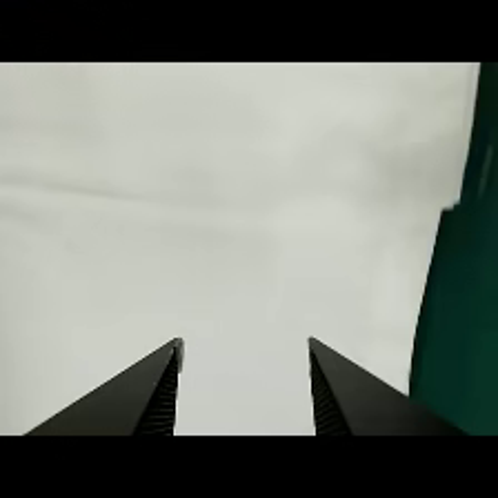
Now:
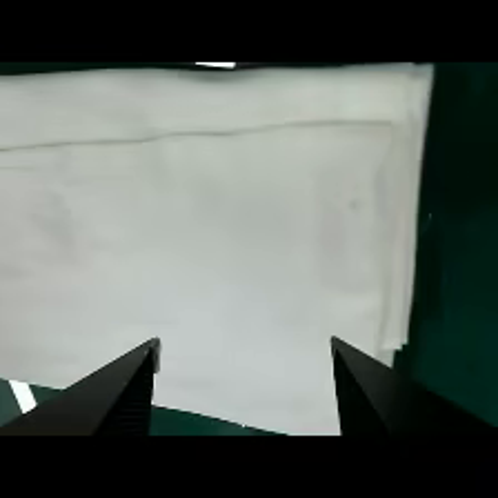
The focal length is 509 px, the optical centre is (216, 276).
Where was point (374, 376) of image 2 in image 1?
on the gripper
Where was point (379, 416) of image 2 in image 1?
on the gripper
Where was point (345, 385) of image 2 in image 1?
on the gripper
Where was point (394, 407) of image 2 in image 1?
on the gripper
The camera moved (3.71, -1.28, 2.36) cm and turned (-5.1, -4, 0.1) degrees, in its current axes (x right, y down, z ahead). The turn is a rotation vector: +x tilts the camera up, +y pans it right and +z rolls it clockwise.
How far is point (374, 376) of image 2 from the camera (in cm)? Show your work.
Match in image 1: it moves with the camera, so can't triangulate
Estimated depth ~ 13.1 cm
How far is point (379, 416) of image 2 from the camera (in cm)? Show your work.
Match in image 1: it moves with the camera, so can't triangulate
Estimated depth ~ 12.2 cm
